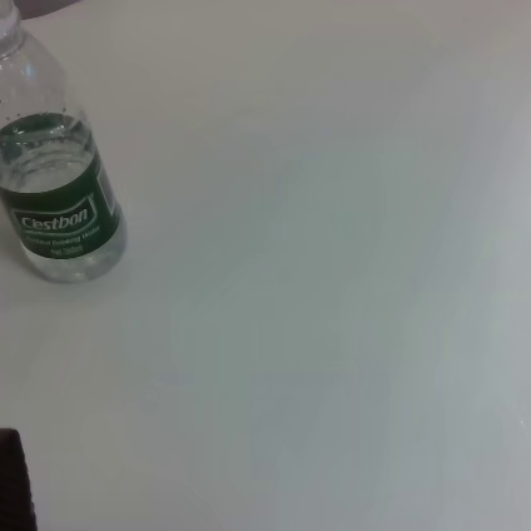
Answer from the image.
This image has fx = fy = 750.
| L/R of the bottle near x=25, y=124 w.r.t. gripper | left |
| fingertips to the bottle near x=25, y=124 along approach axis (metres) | 0.280 |
